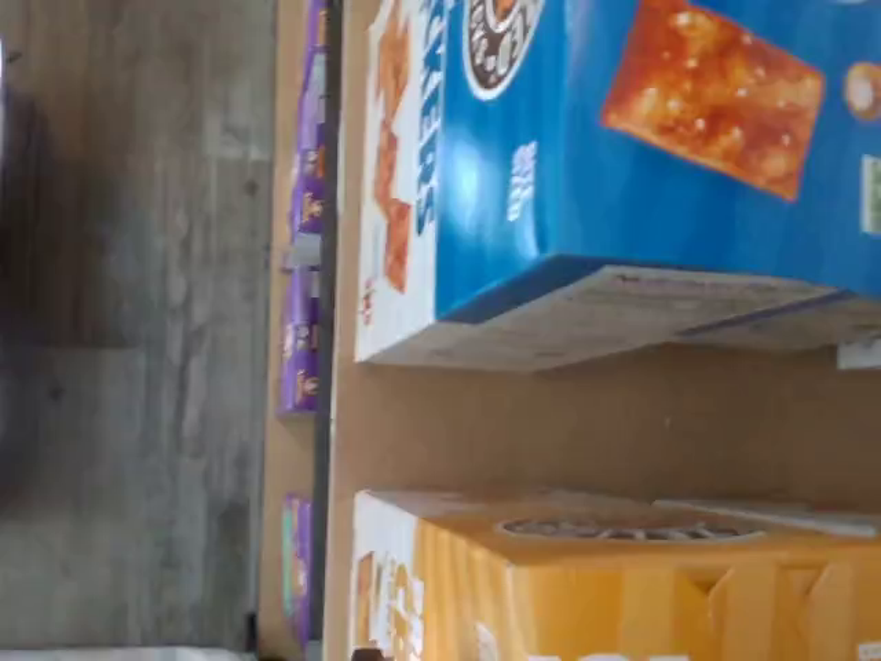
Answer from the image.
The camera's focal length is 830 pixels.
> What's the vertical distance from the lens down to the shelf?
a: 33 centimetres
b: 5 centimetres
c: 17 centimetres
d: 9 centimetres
a
